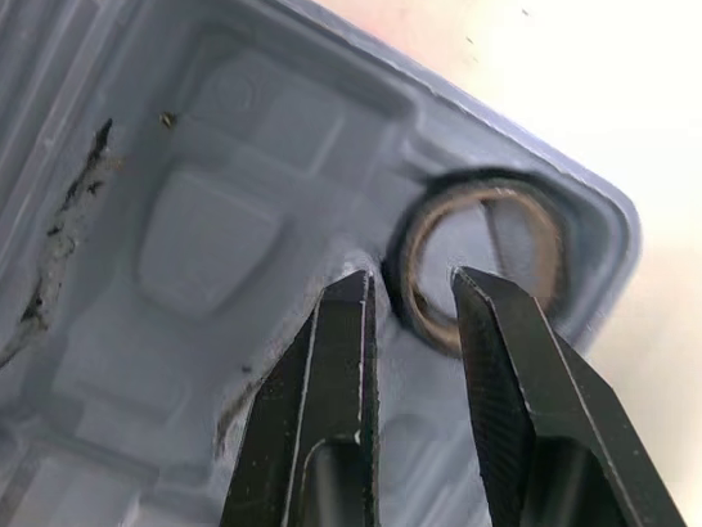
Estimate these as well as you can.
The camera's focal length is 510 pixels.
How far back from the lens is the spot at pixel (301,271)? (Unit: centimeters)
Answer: About 12.3 centimeters
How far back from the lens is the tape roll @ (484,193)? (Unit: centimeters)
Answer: About 10.9 centimeters
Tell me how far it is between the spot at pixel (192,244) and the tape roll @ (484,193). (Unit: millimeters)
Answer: About 69 millimeters
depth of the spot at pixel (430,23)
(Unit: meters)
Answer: About 0.122 meters
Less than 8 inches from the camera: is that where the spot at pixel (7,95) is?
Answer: Yep
